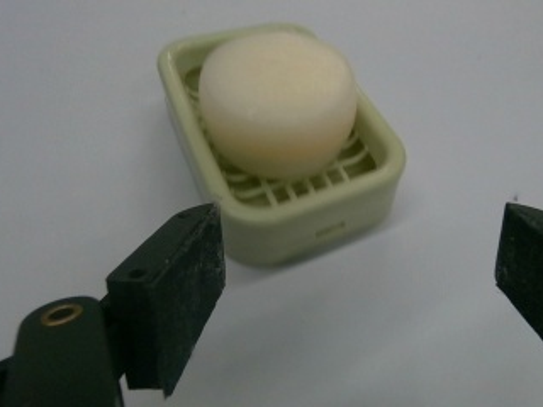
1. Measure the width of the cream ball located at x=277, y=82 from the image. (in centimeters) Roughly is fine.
6 centimetres.
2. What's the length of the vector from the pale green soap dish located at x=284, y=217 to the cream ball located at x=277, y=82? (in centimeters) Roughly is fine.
6 centimetres.
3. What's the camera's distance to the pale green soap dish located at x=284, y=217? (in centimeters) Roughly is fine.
13 centimetres.
